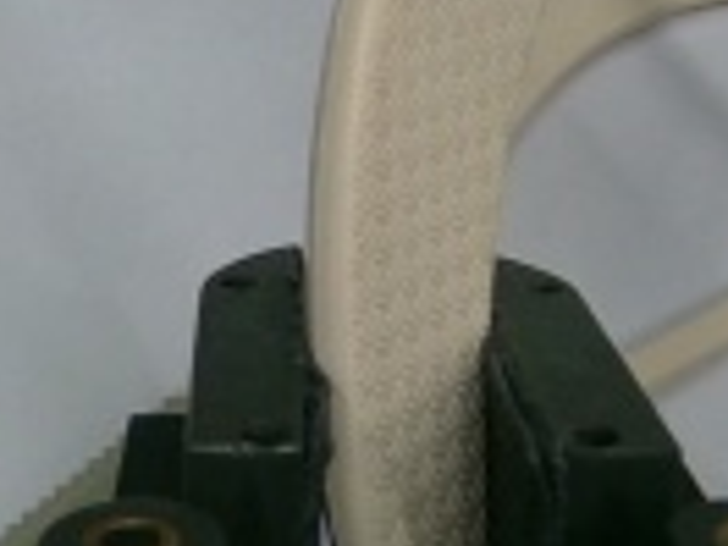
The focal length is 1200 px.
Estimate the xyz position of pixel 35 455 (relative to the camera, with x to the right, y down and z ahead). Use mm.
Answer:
(-41, 23, 147)

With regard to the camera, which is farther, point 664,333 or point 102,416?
point 664,333

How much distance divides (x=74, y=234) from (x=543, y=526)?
0.102 meters

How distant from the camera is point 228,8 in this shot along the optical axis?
18.6 cm

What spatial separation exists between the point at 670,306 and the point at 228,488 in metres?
0.115

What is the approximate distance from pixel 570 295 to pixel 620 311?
3.04 inches

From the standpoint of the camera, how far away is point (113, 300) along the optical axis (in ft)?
0.521

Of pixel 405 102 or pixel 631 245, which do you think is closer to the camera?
pixel 405 102

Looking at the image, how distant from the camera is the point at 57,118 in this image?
17.0 cm

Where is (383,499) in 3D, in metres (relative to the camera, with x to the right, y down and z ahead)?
(0.001, 0.016, 0.086)

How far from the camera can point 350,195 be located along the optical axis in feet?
0.281

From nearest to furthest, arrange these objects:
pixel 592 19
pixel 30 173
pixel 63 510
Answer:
1. pixel 63 510
2. pixel 30 173
3. pixel 592 19

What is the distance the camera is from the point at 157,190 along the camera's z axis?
0.168 metres

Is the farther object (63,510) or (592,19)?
(592,19)

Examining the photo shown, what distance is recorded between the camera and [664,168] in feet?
0.620

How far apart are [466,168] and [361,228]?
11 mm

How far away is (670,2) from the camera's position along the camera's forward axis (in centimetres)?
20.4

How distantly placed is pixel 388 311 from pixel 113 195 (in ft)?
0.290

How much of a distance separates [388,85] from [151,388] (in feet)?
0.260

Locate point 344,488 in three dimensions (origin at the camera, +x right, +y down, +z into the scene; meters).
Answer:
(-0.002, 0.015, 0.086)

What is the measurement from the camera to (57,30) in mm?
177

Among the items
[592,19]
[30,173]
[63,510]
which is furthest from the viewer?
[592,19]

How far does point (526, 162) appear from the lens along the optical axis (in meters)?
0.184
